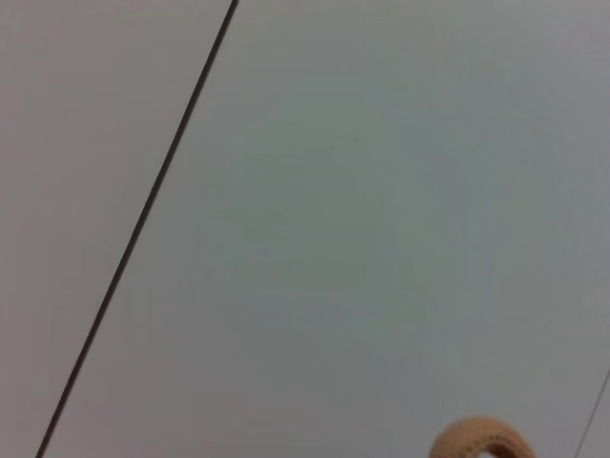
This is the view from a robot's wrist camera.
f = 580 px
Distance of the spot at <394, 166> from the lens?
34.7 centimeters
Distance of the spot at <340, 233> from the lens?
34.2 centimeters
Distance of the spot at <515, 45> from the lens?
35.9 centimeters
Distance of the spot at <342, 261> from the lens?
34.5 centimeters
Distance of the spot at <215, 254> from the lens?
32.2 centimeters
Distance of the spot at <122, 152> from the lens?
30.0 centimeters
